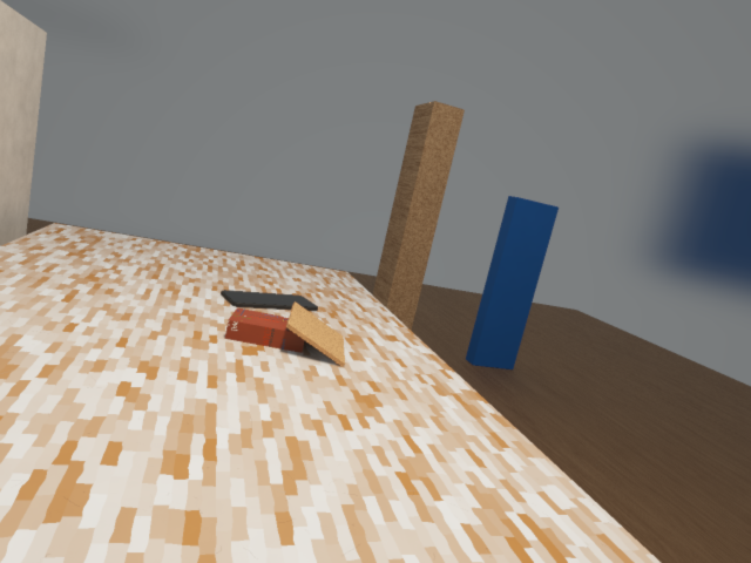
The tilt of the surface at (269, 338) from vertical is 0 degrees.
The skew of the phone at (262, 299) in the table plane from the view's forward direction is 54 degrees.
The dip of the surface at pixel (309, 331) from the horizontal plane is 25 degrees.
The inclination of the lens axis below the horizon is 10 degrees.
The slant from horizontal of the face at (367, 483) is 0 degrees.
